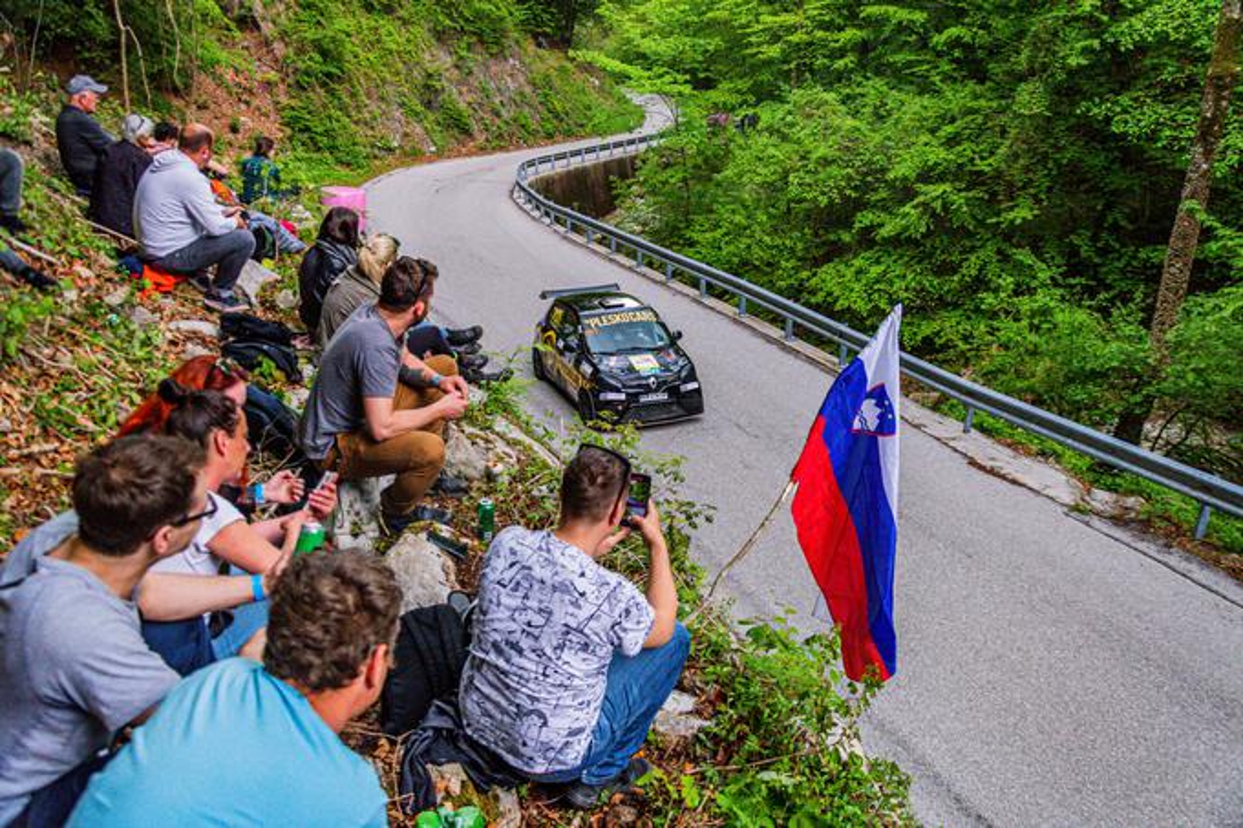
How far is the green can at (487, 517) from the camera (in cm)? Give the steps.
Endpoints: (486, 497), (486, 542)
True size ≈ 33.4 cm
Size in the image = 542 - 497 = 45 px
Focal length ≈ 870 px
Depth = focal length * true size / size in the image = 870 * 33.4 / 45 = 645.7 cm
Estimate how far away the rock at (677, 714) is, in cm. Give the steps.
Endpoints: (695, 697), (668, 737)
True size ≈ 28.4 cm
Size in the image = sqrt((695 - 668)^2 + (737 - 697)^2) = 48 px
Depth = focal length * true size / size in the image = 870 * 28.4 / 48 = 514.8 cm
